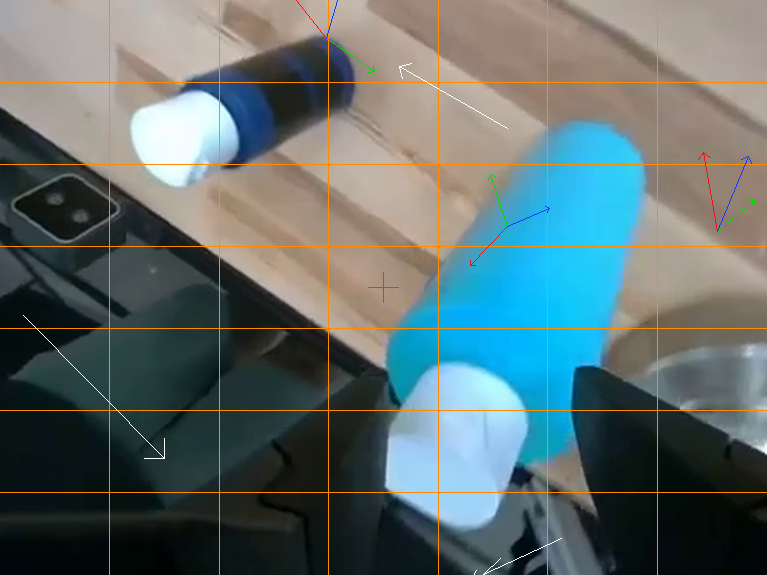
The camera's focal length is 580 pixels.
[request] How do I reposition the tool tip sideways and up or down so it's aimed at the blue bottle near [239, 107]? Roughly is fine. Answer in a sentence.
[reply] In the plane at right angles to the fingers, the tool must move to align with the blue bottle near [239, 107] by 8 centimeters left and 4 centimeters up.
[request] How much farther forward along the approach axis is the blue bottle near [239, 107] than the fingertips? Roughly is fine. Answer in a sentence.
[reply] The along-axis distance from the fingertips to the blue bottle near [239, 107] works out to 11 centimeters.
